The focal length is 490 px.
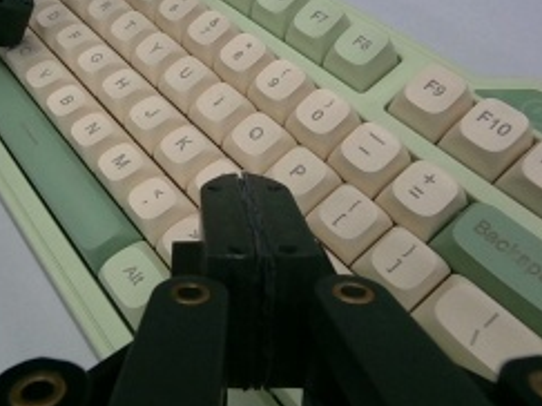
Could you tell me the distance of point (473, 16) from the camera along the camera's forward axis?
21.9 centimetres

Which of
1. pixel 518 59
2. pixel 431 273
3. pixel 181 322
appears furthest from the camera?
pixel 518 59

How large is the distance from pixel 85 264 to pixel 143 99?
6.0 centimetres

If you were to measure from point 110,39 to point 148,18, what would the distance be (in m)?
0.018

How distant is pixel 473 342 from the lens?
0.396 ft

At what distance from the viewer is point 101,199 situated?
0.487 feet

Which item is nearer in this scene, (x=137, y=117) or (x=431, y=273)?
(x=431, y=273)

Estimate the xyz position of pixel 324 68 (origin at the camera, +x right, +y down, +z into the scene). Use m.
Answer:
(0.018, -0.046, 0.169)

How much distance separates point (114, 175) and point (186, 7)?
0.075 m

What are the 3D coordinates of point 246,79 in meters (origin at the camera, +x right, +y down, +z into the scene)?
(-0.009, -0.042, 0.165)

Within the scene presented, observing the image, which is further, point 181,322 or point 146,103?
point 146,103

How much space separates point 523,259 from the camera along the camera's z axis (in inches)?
4.98

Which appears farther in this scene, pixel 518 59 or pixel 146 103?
pixel 518 59

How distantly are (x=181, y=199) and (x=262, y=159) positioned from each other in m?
0.027

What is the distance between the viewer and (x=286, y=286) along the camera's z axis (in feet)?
0.250

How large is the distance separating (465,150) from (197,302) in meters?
0.103

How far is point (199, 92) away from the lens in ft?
0.544

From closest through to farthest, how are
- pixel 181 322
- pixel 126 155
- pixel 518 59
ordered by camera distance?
pixel 181 322, pixel 126 155, pixel 518 59

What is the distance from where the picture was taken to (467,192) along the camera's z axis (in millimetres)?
141

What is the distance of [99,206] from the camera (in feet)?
0.482

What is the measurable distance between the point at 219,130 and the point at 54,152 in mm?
58

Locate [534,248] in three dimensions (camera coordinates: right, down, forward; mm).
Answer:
(62, 11, 128)

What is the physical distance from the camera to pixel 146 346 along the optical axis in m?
0.057
